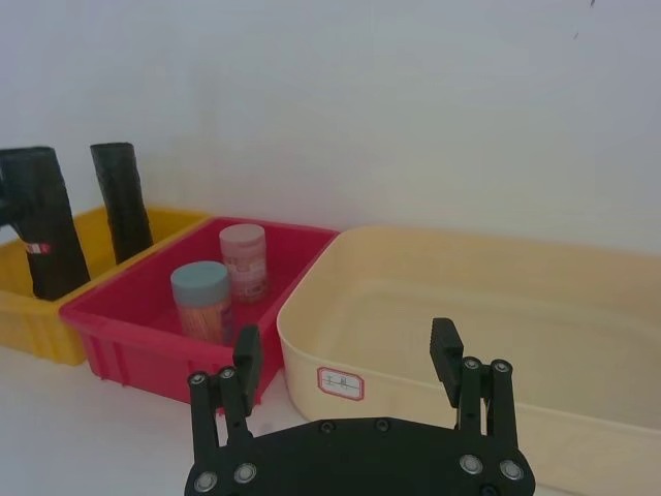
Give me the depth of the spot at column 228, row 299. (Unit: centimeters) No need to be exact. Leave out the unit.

37

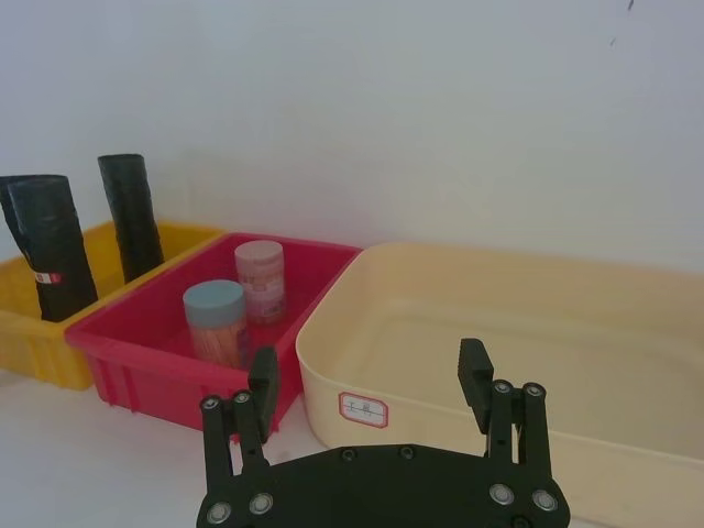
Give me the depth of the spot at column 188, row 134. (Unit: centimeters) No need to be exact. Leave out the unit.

53

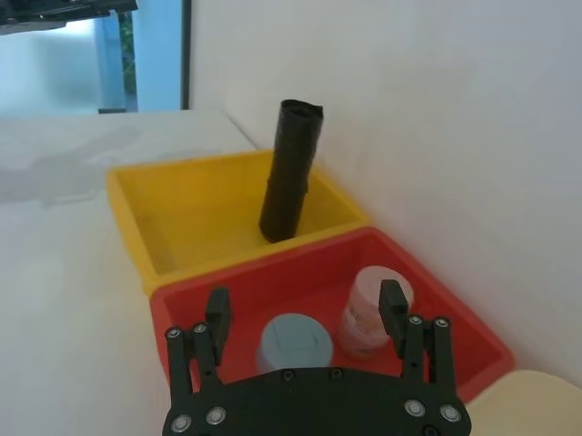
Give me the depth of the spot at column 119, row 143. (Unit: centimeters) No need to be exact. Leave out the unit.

55

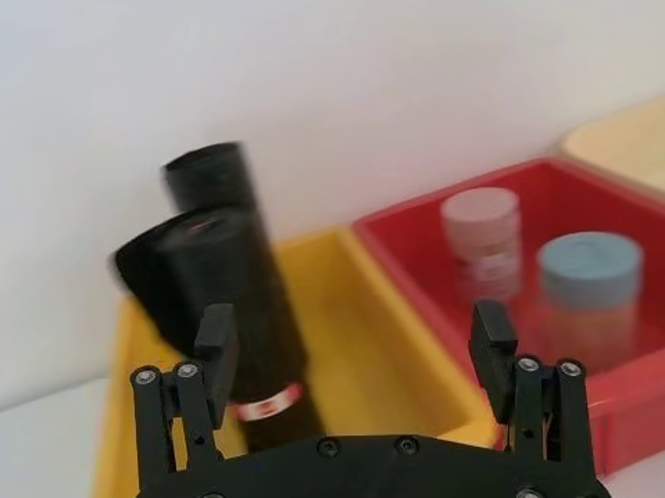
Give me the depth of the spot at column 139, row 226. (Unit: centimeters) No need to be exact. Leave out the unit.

44

